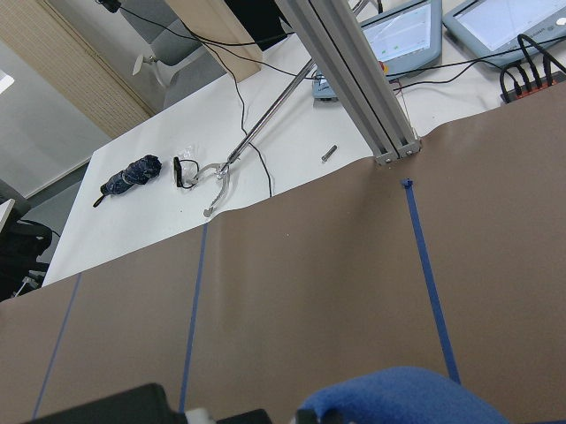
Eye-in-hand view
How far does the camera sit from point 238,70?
121.1 centimeters

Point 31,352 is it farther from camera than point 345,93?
yes

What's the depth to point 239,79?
123.5 centimeters

